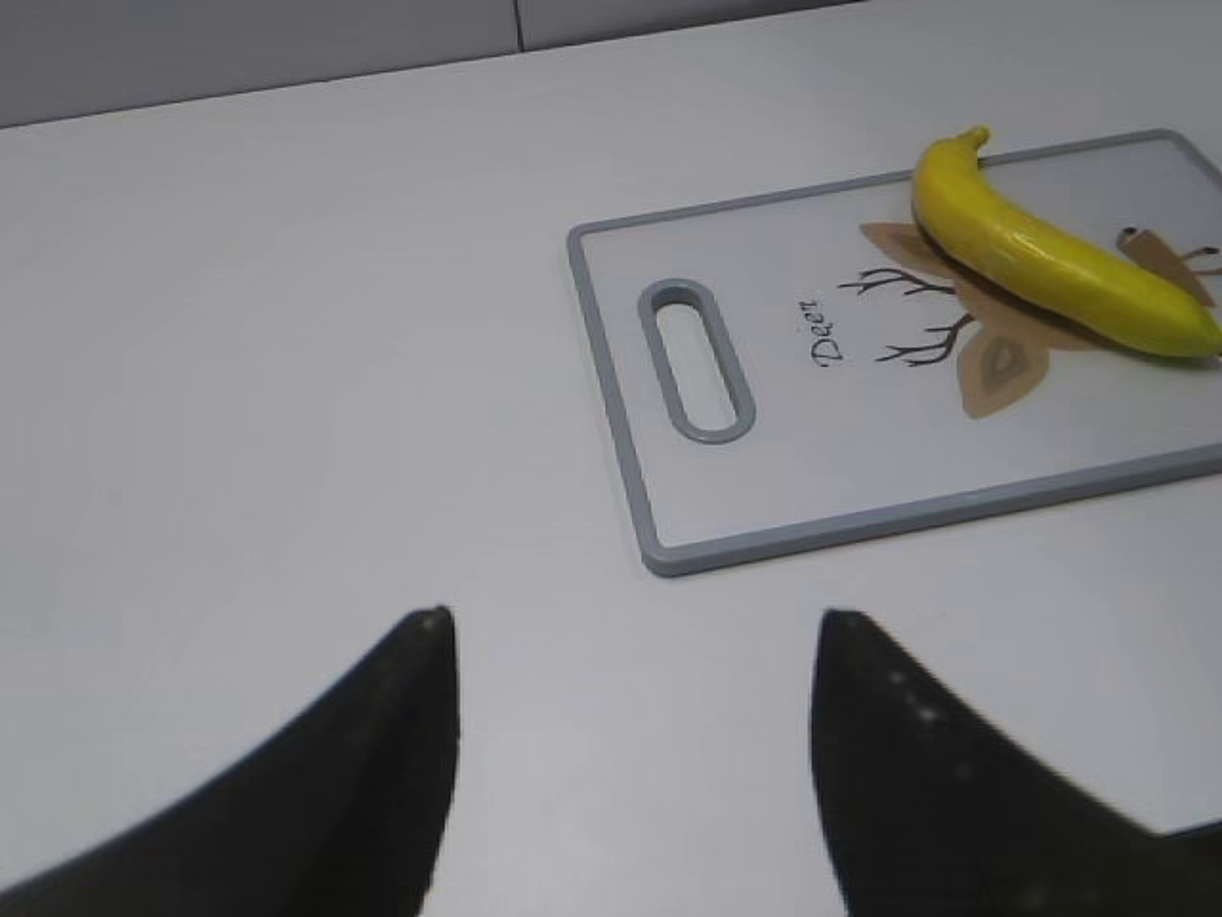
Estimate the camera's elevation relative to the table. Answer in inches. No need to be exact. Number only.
13
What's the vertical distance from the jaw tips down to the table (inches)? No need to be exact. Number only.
9
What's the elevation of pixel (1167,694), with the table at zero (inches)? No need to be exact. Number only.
0
